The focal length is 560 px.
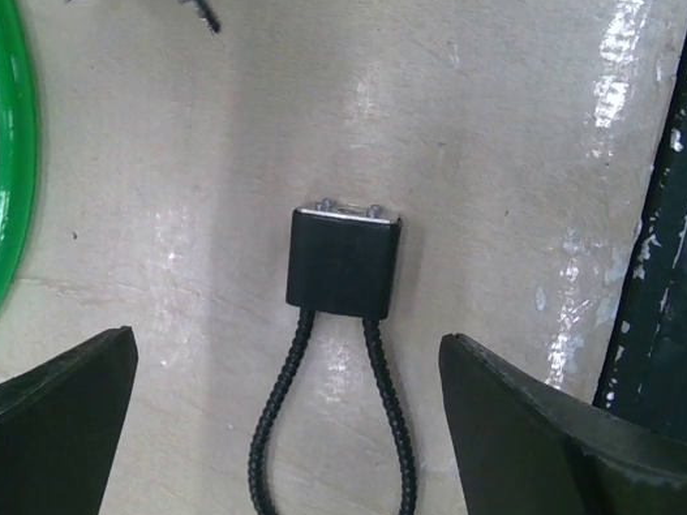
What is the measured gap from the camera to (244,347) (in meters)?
0.202

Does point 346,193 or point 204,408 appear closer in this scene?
point 346,193

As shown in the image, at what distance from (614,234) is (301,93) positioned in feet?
0.355

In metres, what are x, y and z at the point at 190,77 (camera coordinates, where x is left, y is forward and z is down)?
(0.052, 0.185, -0.060)

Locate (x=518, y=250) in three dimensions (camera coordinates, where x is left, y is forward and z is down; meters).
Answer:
(-0.056, 0.183, -0.002)

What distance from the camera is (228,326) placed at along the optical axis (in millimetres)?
201

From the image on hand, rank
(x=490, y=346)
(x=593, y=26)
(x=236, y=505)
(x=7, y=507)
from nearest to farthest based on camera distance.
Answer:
(x=7, y=507) < (x=593, y=26) < (x=490, y=346) < (x=236, y=505)

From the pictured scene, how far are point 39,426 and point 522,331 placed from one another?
0.146m

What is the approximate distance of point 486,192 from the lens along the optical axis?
18.0 centimetres

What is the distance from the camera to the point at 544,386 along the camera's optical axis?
0.107 m

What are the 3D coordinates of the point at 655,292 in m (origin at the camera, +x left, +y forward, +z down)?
(-0.096, 0.177, 0.011)

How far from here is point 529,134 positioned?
175 mm

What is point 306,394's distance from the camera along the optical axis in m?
0.202

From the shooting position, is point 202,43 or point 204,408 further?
point 204,408

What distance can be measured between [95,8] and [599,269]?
0.187 metres

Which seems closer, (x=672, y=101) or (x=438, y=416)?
(x=672, y=101)

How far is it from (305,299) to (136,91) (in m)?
0.093

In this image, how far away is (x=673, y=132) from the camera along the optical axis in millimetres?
168

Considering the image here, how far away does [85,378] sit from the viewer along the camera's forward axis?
0.113m

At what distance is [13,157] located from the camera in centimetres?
19.0

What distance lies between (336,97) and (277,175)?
0.106 feet

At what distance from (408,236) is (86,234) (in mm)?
117

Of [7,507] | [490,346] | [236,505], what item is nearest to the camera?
[7,507]
